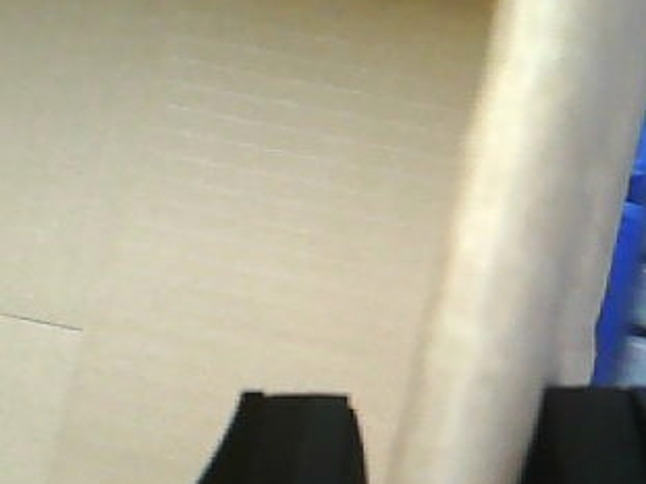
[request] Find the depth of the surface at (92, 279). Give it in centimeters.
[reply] 34.3 cm
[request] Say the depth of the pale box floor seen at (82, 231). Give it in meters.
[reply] 0.346 m
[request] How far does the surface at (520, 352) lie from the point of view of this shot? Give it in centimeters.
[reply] 9.8 cm
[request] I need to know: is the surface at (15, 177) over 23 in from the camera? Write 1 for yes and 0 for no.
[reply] 0
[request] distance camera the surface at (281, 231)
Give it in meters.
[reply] 0.329 m
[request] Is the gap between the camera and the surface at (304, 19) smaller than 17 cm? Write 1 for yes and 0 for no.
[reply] 0
